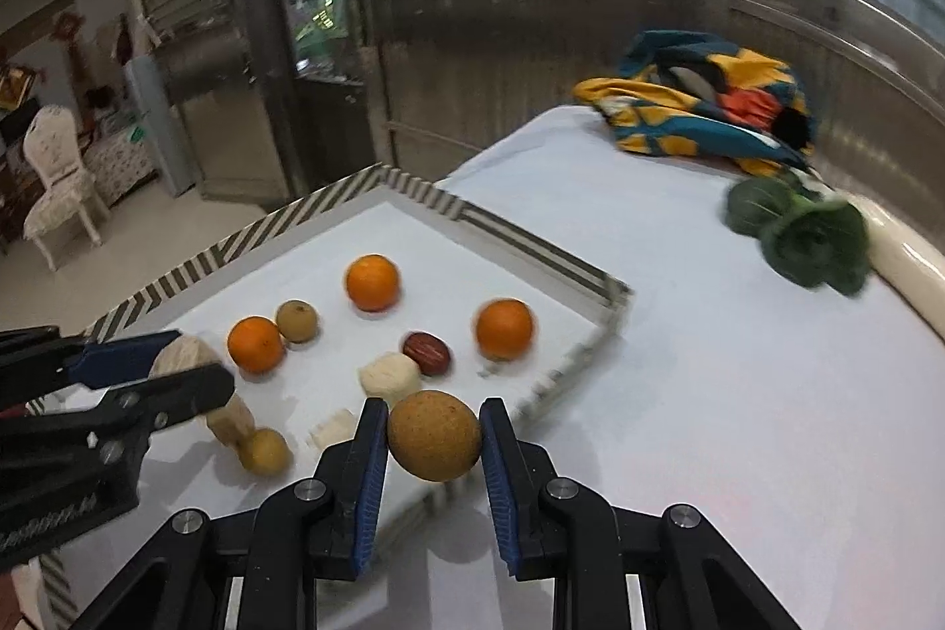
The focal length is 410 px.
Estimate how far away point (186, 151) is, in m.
2.085
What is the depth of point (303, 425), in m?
0.196
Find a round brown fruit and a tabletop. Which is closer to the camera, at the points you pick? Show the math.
Round brown fruit: at (433, 436), depth ≈ 10.6 cm
Tabletop: at (721, 368), depth ≈ 19.2 cm
Comparison: 10.6 < 19.2
Answer: round brown fruit
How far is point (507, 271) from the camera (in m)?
0.262
